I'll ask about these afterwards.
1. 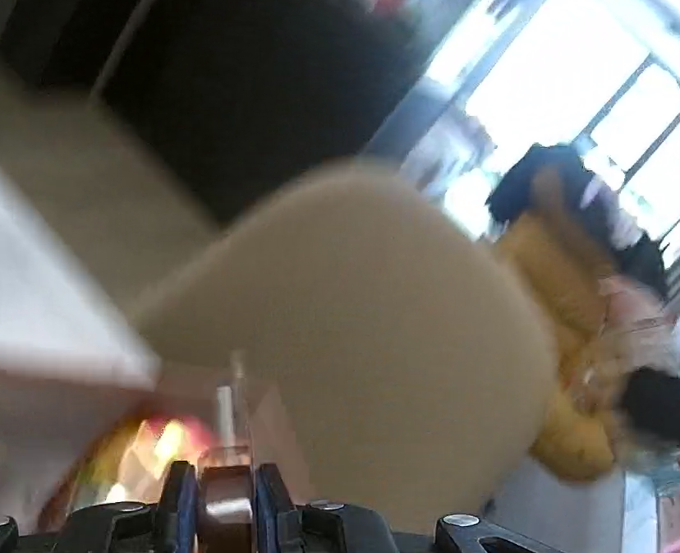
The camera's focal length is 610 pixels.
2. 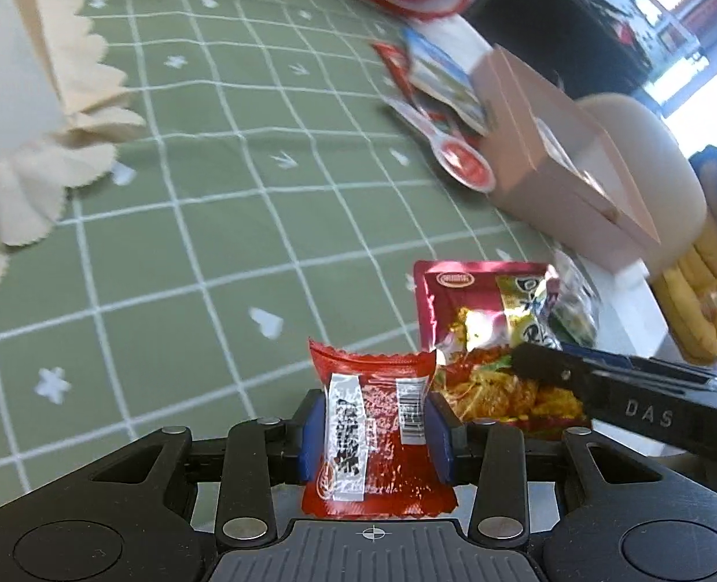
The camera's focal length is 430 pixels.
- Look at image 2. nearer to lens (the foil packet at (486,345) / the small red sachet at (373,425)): The small red sachet.
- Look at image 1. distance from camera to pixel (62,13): 1.90 metres.
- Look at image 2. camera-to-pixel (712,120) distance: 2.93 metres.
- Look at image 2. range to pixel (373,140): 0.31 metres.
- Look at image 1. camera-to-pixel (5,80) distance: 1.99 metres.
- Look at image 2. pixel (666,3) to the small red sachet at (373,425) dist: 4.29 metres.
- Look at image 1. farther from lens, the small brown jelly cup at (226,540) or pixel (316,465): Pixel (316,465).
